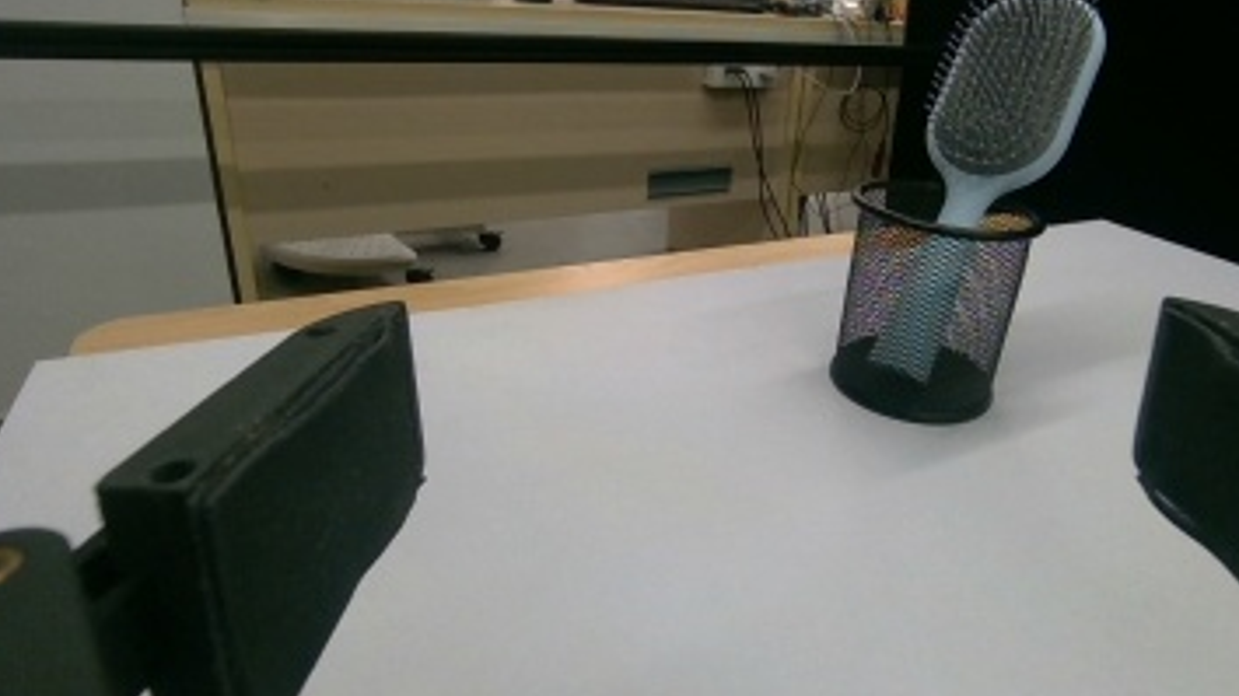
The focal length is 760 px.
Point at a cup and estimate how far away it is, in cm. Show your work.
Position in the image: (932, 274)
Edges: (849, 282), (1007, 326)
Apparent size = sqrt((1007 - 849)^2 + (326 - 282)^2) = 164 px
True size ≈ 7.6 cm
Distance = focal length * true size / apparent size = 760 * 7.6 / 164 = 35.2 cm
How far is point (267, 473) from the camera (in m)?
0.06
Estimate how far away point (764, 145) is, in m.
1.71
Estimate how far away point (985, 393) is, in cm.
36.9
